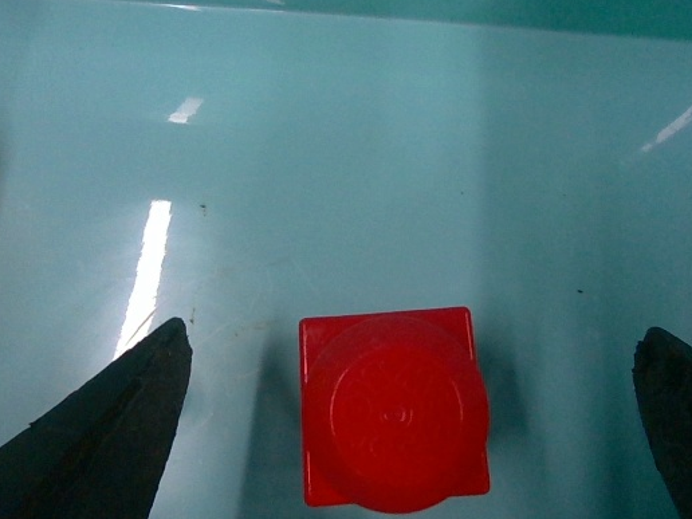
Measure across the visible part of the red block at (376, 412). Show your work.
Actual span ≈ 2.7 cm
Endpoints: (300, 415), (488, 408)
Apparent span = sqrt((488 - 300)^2 + (415 - 408)^2) = 188 px
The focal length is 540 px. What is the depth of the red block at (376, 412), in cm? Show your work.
Depth = focal length * actual span / apparent span = 540 * 2.7 / 188 = 7.8 cm
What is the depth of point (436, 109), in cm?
14.2
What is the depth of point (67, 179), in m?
0.14
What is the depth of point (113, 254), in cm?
13.1
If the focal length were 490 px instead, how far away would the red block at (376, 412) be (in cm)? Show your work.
Depth = focal length * actual span / apparent span = 490 * 2.7 / 188 = 7.0 cm
